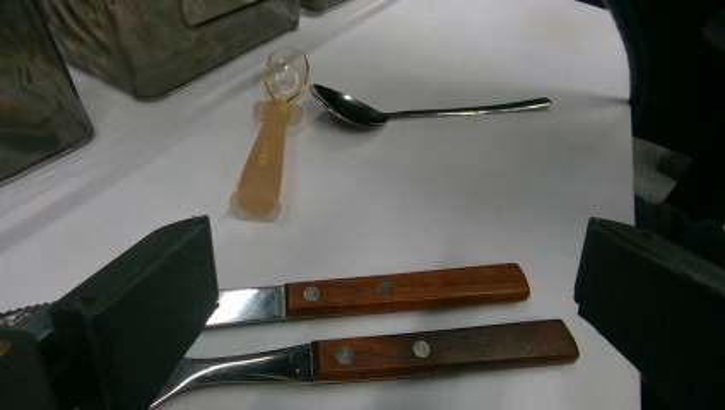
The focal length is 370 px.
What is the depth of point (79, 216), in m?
0.15
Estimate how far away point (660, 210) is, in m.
0.31
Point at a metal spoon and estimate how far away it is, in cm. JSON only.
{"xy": [342, 106], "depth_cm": 21.7}
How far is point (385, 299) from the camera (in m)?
0.14
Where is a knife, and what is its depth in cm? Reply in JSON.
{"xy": [527, 344], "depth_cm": 13.4}
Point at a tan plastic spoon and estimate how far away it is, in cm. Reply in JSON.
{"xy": [255, 199], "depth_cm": 16.1}
